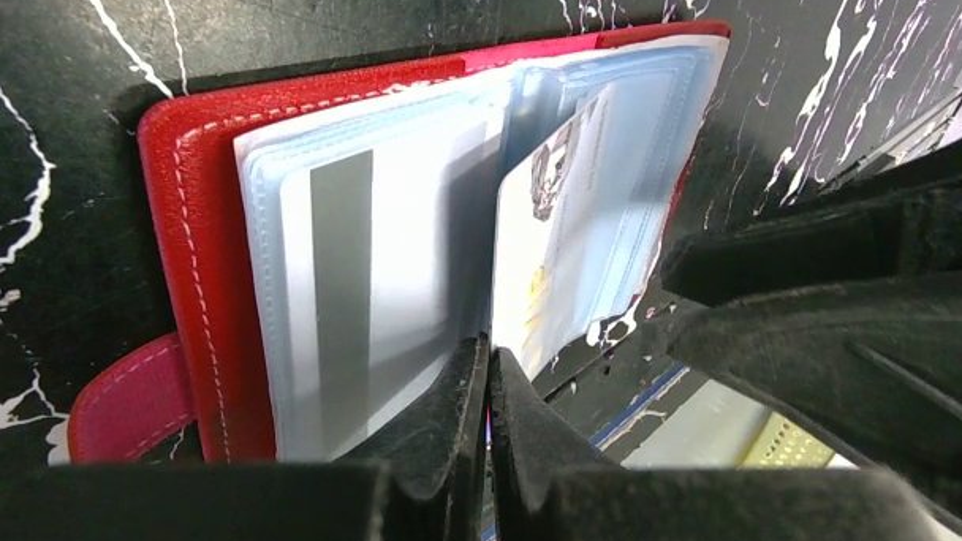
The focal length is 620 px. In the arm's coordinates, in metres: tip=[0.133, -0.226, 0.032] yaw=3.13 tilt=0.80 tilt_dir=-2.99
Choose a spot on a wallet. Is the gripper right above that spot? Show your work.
Wallet: at (364, 219)
Spot straight below the gripper: (463, 335)
Error right in the picture ≈ -0.023 m
Error up in the picture ≈ 0.050 m
Picture right, in the arm's axes = (cos(yaw), sin(yaw)) = (cos(3.13), sin(3.13)) = (-1.000, 0.012)
Picture up, in the arm's axes = (-sin(yaw), cos(yaw)) = (-0.012, -1.000)
Move = error right × picture right + error up × picture up = -0.023 × (-1.000, 0.012) + 0.050 × (-0.012, -1.000) = (0.022, -0.050) m
New position = tip + move = (0.133, -0.226) + (0.022, -0.050) = (0.155, -0.276) m
Length of the move = √(0.022² + (-0.050)²) = 0.055 m
Lined up (within 0.02 m)? 0.055 ≥ 0.02, so no
